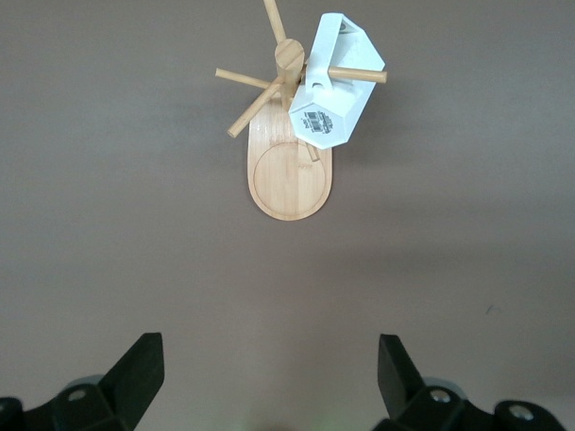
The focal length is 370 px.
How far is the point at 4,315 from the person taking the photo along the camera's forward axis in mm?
653

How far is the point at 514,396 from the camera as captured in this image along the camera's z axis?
0.667m

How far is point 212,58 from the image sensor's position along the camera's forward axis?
585 millimetres

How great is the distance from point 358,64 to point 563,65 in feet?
1.477

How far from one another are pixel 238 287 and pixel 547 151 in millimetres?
571

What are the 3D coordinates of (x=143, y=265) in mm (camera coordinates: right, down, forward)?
(-251, 87, 637)

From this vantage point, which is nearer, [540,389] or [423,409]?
[423,409]

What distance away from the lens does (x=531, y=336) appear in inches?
25.55

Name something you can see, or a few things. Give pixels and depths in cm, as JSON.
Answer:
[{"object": "rack", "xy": [288, 180], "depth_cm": 60.2}, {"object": "cup", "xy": [332, 82], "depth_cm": 34.1}]

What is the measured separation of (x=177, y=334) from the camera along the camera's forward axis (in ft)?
2.150

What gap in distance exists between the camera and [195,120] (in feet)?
1.966

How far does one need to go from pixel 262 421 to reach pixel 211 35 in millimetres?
682

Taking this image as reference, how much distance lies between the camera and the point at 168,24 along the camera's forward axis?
578 mm

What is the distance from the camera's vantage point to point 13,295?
2.123ft

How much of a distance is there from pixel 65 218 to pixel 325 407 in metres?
0.573

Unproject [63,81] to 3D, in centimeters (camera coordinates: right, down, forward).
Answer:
(-36.1, -21.6, 59.2)

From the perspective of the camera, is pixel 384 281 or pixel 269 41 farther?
pixel 384 281

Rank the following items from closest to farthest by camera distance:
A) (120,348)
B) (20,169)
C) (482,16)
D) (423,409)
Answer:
(423,409) → (482,16) → (20,169) → (120,348)
